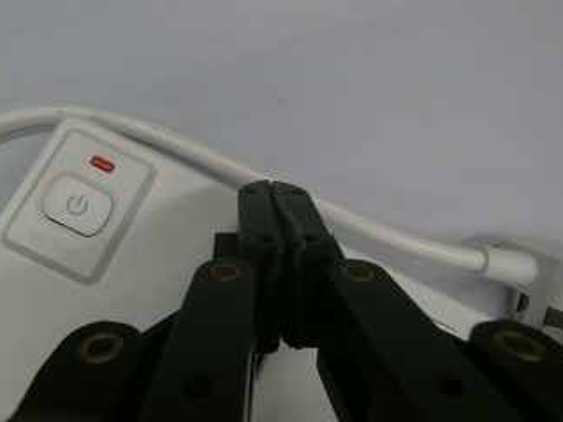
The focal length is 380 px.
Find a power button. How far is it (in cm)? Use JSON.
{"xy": [78, 206], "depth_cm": 10.6}
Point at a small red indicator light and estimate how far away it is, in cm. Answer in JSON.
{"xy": [99, 162], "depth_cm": 11.0}
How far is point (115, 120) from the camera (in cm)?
13.4
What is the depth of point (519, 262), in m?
0.127
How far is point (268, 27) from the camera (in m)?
0.160
